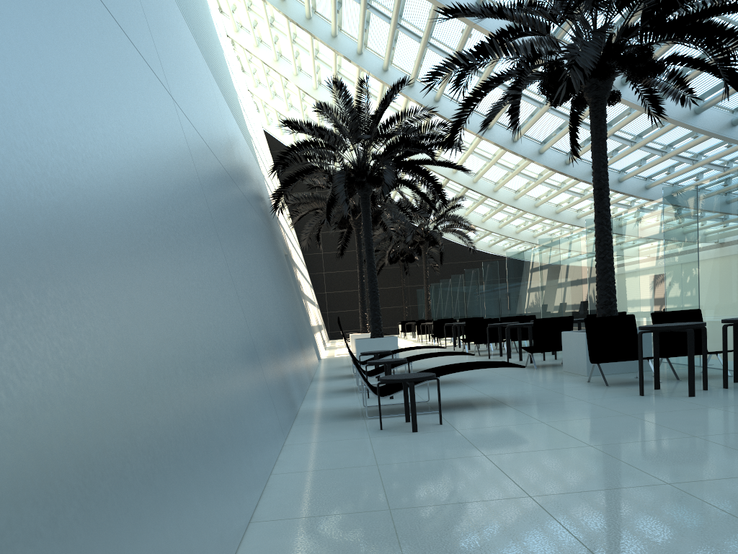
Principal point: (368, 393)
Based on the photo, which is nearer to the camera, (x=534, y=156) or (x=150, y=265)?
(x=150, y=265)

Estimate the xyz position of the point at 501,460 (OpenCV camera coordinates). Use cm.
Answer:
(97, 48, 457)

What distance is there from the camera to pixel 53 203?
218cm

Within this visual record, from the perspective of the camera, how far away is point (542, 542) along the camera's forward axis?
2.92m

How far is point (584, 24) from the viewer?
315 inches

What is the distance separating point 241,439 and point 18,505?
8.64 ft

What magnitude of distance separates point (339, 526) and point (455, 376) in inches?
307

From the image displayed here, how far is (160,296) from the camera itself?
3.18m

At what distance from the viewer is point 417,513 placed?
349 centimetres

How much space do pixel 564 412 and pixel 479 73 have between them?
47.8 ft

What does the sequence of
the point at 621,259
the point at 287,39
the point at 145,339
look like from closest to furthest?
the point at 145,339
the point at 621,259
the point at 287,39

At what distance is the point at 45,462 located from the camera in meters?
1.60

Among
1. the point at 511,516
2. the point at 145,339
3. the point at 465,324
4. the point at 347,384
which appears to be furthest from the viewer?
the point at 465,324

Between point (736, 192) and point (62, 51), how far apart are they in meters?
8.29

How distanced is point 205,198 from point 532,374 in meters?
6.24

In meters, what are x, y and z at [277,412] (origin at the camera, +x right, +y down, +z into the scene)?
(-0.89, 0.18, 6.06)

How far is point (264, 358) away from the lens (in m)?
6.35

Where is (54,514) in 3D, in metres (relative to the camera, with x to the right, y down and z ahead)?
(-0.78, 0.30, 1.56)

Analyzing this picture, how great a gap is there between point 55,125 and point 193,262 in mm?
1863

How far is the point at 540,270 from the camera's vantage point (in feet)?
48.5

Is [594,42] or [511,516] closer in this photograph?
[511,516]

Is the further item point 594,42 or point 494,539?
point 594,42

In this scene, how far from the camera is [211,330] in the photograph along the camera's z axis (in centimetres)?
419
